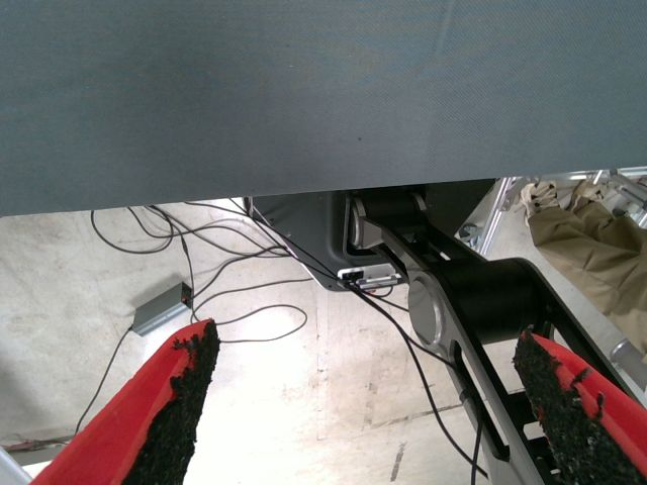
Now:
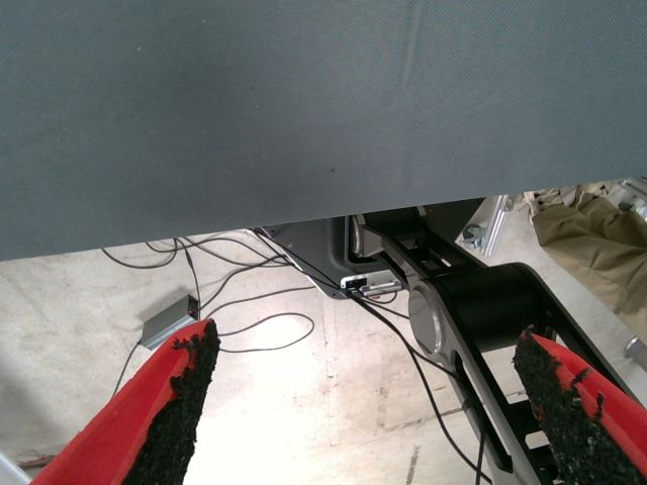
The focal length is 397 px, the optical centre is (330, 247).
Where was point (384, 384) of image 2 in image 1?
[374, 380]
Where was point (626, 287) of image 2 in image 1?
[618, 289]
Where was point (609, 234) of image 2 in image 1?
[602, 238]
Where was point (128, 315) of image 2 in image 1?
[121, 300]
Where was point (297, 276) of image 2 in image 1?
[292, 268]
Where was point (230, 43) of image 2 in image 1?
out of view
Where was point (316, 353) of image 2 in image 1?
[308, 346]
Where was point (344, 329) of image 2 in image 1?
[336, 323]
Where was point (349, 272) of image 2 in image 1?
[346, 264]
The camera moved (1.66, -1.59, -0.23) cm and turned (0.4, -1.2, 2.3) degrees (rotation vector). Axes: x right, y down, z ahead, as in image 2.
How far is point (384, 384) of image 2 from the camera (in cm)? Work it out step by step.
Match in image 1: (374, 380)
Lens distortion: small
With the camera's turn undone = (374, 380) rotated by (-0.4, 1.2, -2.3) degrees = (388, 381)
Shift in x = 388 - 384 = 4 px, too small to triangulate
Estimated depth: about 200.6 cm
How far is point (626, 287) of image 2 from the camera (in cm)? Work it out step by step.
Match in image 1: (618, 289)
Lens distortion: small
With the camera's turn undone = (618, 289) rotated by (-0.4, 1.2, -2.3) degrees = (633, 281)
Shift in x = 633 - 626 = 7 px, too small to triangulate
Estimated depth: about 110.8 cm
